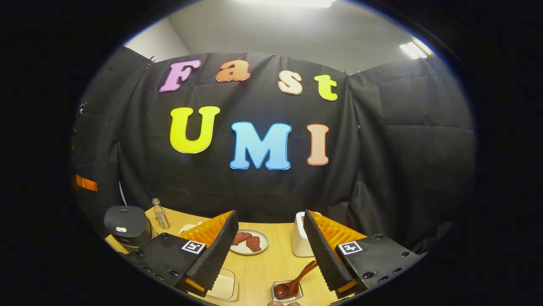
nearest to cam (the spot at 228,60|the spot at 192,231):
spot at 192,231
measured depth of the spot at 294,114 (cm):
84.9
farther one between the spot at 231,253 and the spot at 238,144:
spot at 238,144
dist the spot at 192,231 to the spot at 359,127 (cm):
115.4
